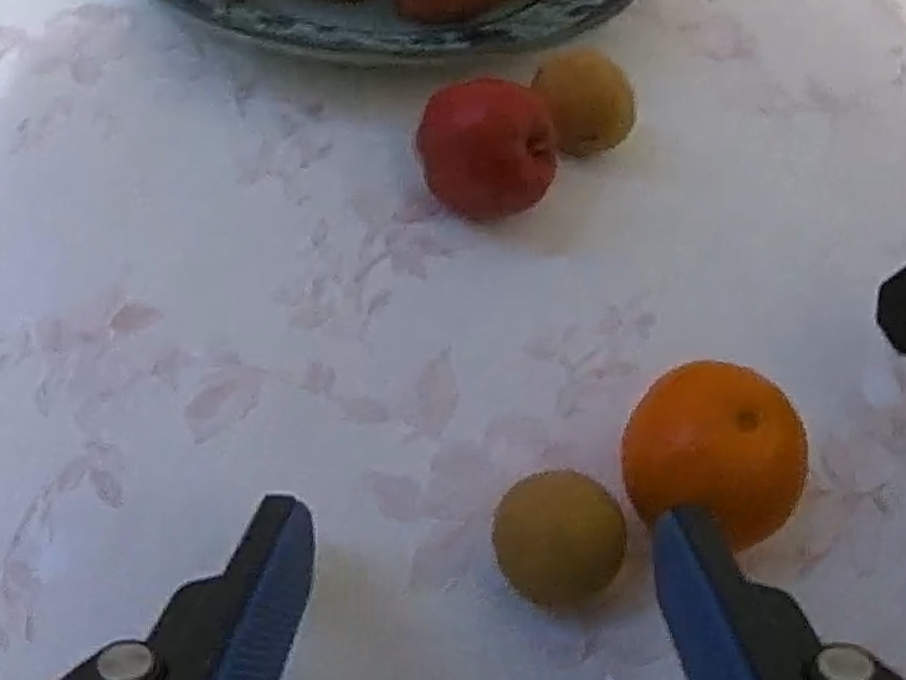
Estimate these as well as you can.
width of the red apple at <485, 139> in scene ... 3.0 cm.
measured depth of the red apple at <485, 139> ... 15.8 cm.
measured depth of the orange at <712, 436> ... 12.4 cm.
